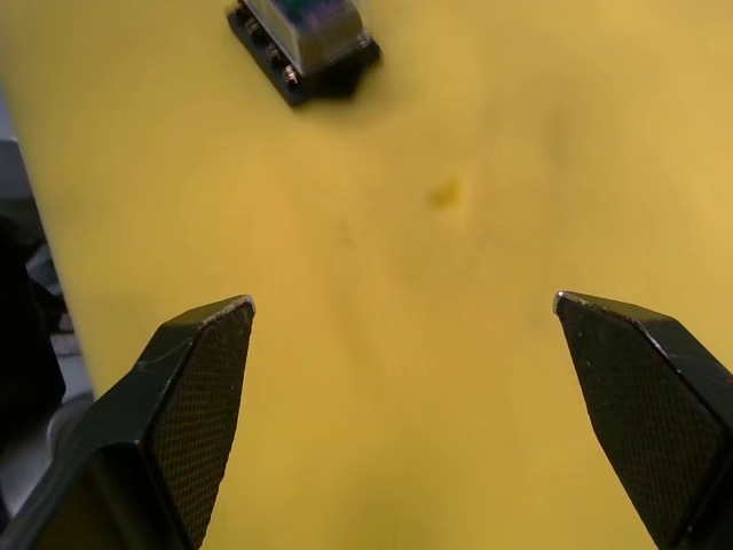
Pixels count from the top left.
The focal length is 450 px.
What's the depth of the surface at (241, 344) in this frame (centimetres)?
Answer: Approximately 9.6 cm.
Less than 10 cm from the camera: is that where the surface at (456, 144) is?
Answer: No.
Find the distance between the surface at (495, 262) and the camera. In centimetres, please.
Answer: Approximately 17.6 cm.
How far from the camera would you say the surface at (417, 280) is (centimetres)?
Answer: Approximately 17.5 cm.
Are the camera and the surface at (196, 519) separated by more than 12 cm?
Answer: No.
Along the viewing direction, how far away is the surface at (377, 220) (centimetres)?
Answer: Approximately 18.5 cm.
